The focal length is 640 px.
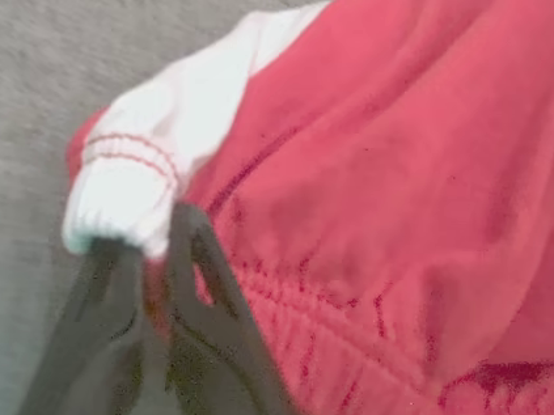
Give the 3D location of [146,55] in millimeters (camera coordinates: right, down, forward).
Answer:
(-29, -34, 140)

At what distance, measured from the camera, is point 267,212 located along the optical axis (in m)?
0.118

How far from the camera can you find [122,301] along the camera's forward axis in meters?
0.079

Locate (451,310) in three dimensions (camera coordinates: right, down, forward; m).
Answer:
(0.030, 0.018, 0.124)

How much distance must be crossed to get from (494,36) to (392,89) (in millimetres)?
22

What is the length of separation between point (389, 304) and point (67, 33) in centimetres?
8.3

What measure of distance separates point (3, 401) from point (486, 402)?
0.095 metres

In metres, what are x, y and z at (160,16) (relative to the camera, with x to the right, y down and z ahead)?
(-0.027, -0.044, 0.145)

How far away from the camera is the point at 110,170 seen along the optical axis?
0.094m

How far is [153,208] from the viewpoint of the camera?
0.093 metres

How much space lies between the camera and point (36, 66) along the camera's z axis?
121 mm

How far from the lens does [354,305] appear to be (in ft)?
0.398

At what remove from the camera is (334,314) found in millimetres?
118

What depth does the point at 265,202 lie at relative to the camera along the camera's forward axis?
11.8 cm

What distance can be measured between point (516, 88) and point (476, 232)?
0.101 ft

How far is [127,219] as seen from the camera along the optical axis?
0.090 meters

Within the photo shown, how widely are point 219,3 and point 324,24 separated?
0.099 ft
